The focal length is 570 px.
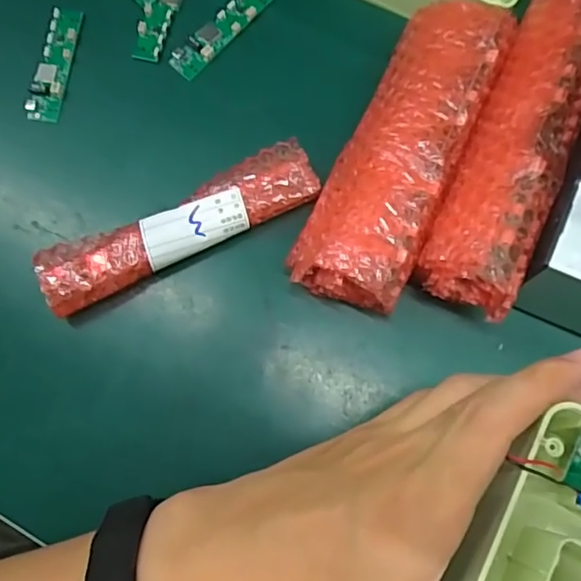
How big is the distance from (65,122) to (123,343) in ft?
0.557

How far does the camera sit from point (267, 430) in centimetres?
37.2

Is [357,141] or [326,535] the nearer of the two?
[326,535]

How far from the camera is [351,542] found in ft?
0.638

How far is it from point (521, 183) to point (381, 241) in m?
0.083

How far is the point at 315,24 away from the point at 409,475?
36.3 centimetres

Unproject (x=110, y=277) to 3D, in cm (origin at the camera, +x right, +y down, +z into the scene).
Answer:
(-11.7, -0.8, 36.7)

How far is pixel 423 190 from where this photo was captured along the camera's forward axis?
0.338 metres

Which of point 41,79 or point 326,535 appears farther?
point 41,79

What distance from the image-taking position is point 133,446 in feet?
1.260

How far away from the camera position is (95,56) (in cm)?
42.4

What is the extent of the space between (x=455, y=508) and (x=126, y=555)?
5.17 inches

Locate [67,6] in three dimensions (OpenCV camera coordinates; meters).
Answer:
(-0.170, -0.217, 0.431)

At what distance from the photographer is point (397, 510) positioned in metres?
0.193

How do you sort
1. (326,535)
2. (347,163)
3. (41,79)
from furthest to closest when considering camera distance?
(41,79), (347,163), (326,535)

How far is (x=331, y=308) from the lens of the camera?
38.0 centimetres

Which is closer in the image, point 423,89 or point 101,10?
point 423,89

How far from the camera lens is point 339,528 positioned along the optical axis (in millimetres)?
199

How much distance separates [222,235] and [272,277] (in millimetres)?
44

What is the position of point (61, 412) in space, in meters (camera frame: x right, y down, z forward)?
(-0.163, 0.087, 0.399)

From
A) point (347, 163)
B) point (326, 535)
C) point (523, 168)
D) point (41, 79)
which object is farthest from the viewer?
point (41, 79)

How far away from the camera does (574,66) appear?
1.092 feet

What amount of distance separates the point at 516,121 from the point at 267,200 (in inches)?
6.23
